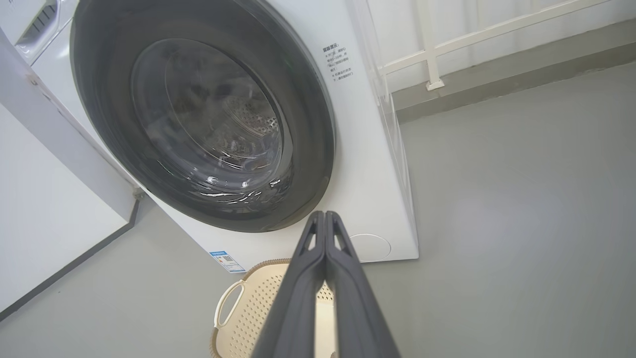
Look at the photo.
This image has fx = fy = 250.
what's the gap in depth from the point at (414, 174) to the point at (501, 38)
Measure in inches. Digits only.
9.0
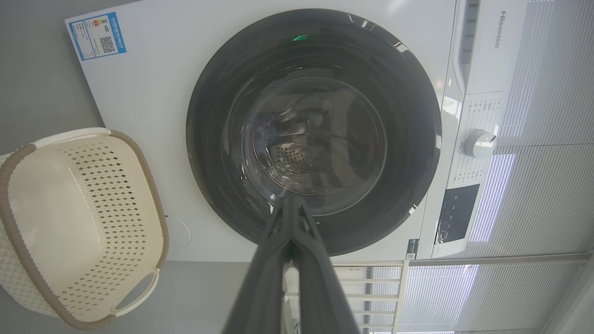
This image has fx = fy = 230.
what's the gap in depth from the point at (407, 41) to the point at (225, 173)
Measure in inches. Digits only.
3.7
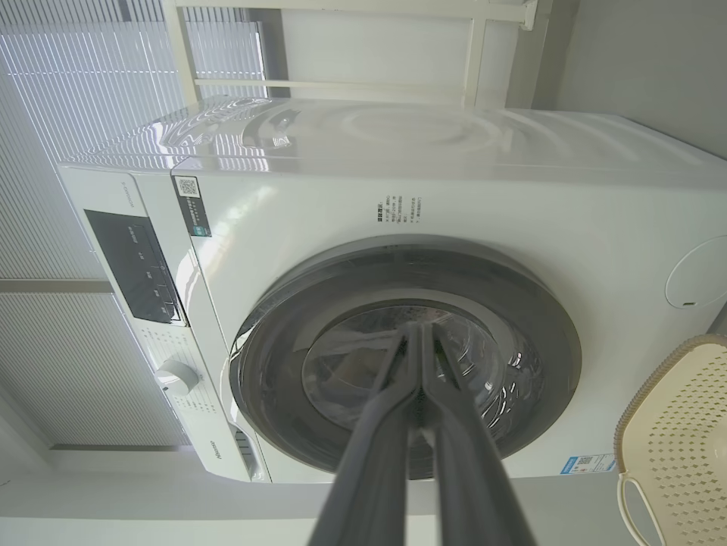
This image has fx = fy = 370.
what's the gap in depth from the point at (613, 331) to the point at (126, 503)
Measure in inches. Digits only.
45.3
